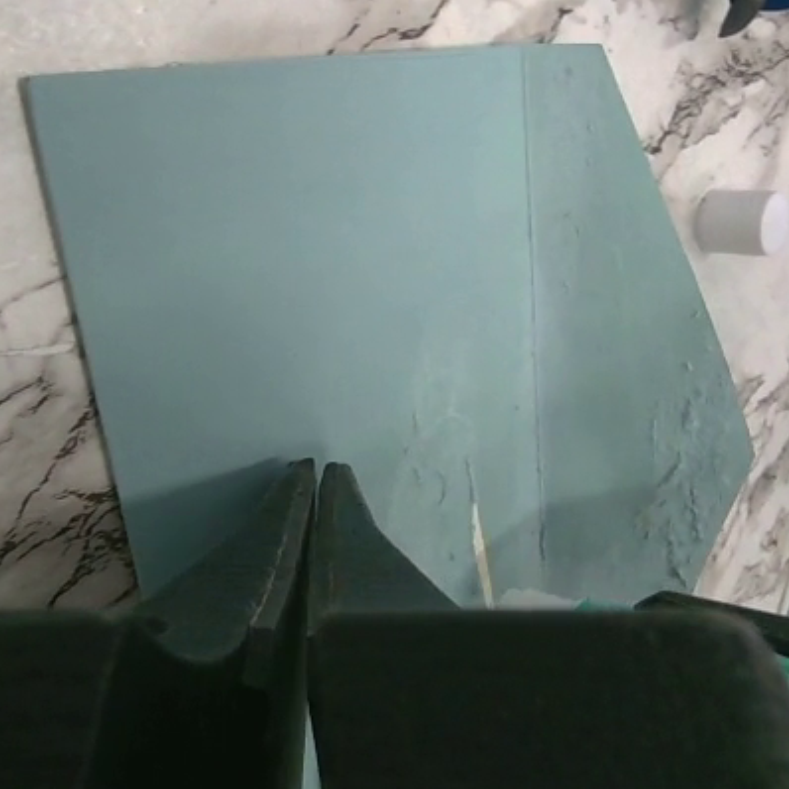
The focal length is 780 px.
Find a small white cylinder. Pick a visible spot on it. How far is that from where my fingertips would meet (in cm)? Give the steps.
Where the fingertips would meet: pixel (320, 480), depth ≈ 14.9 cm
Small white cylinder: pixel (738, 223), depth ≈ 23.5 cm
Forward = object depth − fingertip depth = 23.5 − 14.9 = 8.6 cm
Right of the fingertips ≈ 12.3 cm
Down from the fingertips ≈ -6.7 cm
Distance = √(forward² + right² + down²) = √(8.6² + 12.3² + (-6.7)²) = 16.4 cm
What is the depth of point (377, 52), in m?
0.149
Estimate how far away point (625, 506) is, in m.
0.246
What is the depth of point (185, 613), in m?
0.077
